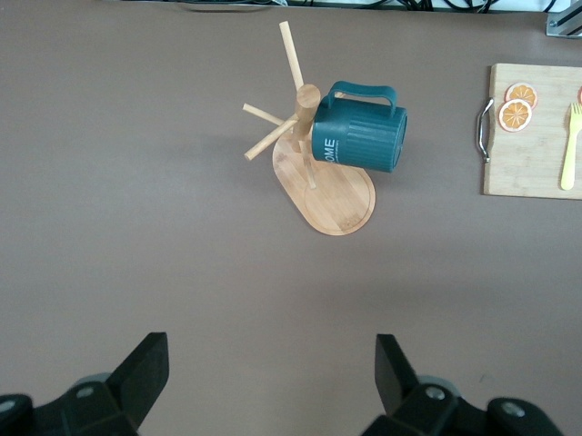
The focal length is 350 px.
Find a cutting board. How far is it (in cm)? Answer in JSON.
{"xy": [524, 167], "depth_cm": 63.8}
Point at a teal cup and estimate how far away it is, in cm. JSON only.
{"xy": [356, 132], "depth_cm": 39.1}
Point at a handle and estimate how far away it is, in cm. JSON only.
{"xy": [344, 86], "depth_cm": 38.3}
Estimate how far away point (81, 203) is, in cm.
62.8
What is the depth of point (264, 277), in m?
0.645
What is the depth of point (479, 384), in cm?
66.7
